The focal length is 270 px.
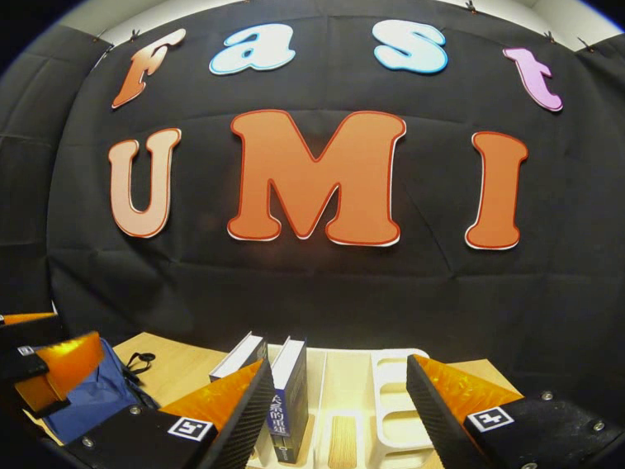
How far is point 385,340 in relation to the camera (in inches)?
22.61

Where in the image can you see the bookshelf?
(397, 428)

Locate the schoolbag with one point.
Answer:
(92, 399)

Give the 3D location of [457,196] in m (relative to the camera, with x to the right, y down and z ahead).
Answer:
(0.307, -0.094, 0.496)

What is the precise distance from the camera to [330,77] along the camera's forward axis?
0.519m

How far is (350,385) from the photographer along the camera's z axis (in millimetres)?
430

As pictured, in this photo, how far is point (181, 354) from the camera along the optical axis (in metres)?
0.627

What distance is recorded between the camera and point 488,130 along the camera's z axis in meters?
0.475

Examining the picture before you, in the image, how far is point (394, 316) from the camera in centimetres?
56.0

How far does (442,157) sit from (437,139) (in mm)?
46

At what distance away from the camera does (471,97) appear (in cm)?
47.7

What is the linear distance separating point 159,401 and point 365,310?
547mm

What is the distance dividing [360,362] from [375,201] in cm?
35.9

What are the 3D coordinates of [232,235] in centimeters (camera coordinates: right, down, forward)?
(-18.2, 0.2, 58.0)

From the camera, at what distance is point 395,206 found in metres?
0.516

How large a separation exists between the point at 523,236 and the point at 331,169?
491mm

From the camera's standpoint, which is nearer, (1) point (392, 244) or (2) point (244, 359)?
(2) point (244, 359)

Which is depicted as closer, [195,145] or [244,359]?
[244,359]
